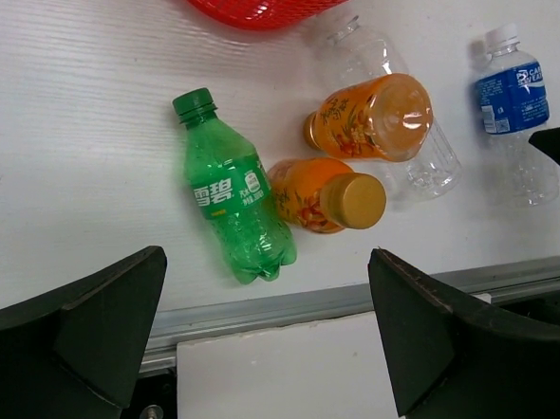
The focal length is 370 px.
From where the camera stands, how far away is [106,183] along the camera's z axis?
0.963 feet

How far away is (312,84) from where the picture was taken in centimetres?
35.7

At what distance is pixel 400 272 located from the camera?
0.377ft

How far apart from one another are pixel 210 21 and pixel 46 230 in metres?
0.213

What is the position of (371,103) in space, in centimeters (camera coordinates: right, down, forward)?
(6.2, -7.1, 25.2)

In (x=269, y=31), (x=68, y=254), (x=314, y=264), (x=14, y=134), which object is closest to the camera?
(x=14, y=134)

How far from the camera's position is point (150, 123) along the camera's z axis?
30.2 centimetres

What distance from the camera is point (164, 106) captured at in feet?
1.001

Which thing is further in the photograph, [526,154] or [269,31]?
[526,154]

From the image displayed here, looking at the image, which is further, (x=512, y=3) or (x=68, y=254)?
(x=512, y=3)

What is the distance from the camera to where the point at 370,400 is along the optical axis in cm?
41.9

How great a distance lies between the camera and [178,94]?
308mm

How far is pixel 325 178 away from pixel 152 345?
0.694 feet

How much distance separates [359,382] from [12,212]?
1.216 ft

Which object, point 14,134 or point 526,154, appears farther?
point 526,154

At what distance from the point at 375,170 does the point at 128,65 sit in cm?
25.5

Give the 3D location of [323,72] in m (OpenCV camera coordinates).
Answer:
(0.042, -0.132, 0.360)

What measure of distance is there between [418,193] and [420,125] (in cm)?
17.2

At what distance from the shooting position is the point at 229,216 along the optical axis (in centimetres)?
28.3

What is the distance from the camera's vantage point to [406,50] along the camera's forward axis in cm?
39.8

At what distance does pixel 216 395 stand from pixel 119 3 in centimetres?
34.3

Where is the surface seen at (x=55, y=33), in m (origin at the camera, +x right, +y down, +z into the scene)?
(-0.163, -0.128, 0.269)

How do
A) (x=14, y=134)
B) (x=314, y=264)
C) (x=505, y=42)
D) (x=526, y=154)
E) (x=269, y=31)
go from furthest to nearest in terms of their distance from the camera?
(x=526, y=154) > (x=505, y=42) > (x=314, y=264) > (x=269, y=31) > (x=14, y=134)
